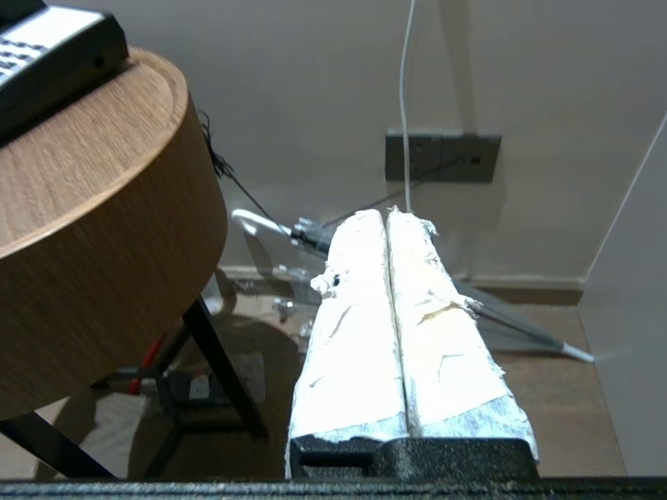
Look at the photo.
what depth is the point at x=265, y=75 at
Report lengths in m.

Approx. 0.642 m

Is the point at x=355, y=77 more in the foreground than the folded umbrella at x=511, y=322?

Yes

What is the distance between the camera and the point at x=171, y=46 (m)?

Approx. 0.627 m

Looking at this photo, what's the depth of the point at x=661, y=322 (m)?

Approx. 0.623 m

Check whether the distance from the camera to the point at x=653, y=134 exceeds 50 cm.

Yes

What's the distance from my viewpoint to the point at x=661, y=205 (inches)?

Approx. 24.4 in

